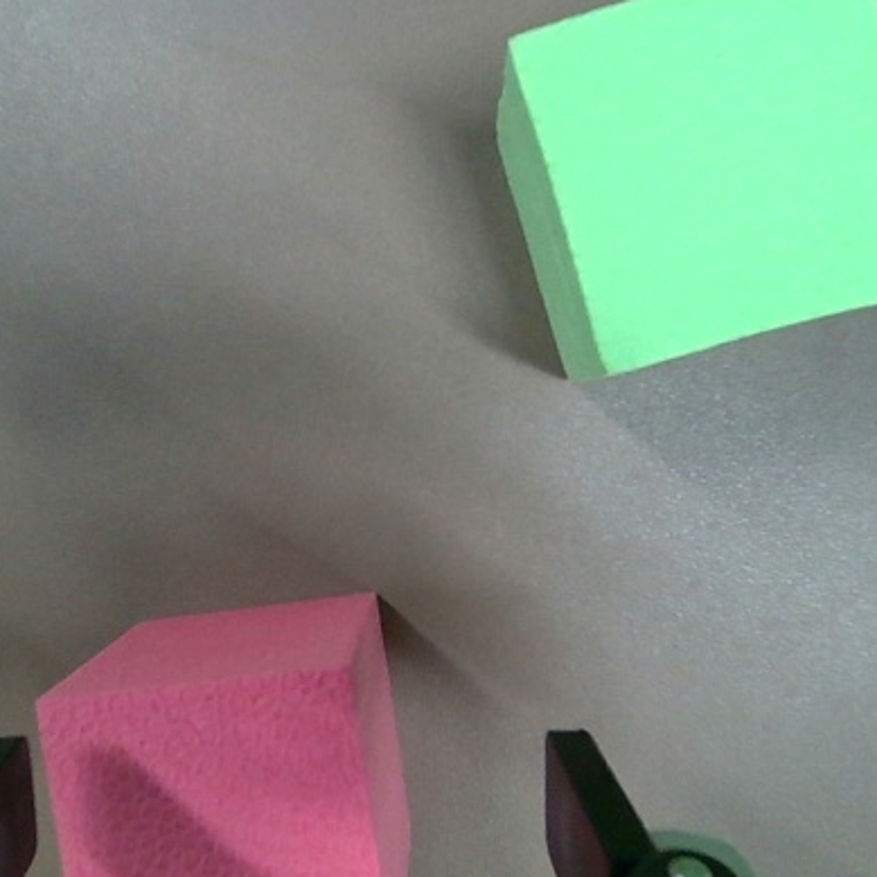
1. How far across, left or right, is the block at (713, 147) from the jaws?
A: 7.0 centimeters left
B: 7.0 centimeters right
B
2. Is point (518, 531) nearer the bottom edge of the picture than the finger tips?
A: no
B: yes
A
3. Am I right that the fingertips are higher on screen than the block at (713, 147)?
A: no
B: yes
A
